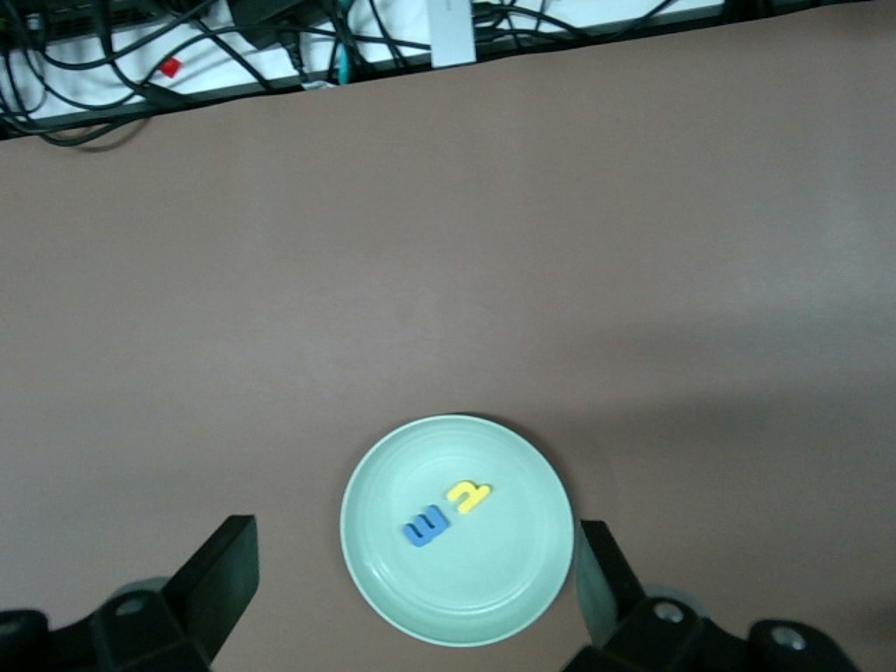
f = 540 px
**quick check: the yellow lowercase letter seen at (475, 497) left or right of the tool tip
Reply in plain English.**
To bring the tool in line with the yellow lowercase letter seen at (475, 497), nudge it right.

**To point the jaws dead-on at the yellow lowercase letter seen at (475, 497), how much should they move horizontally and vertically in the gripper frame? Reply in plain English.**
The sideways and vertical offset from the gripper's axis to the yellow lowercase letter seen at (475, 497) is 1.2 in right and 4.0 in down.

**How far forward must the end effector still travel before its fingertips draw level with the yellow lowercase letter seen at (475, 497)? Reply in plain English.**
The forward distance from the fingertips along the tool axis to the yellow lowercase letter seen at (475, 497) is 11.9 in.

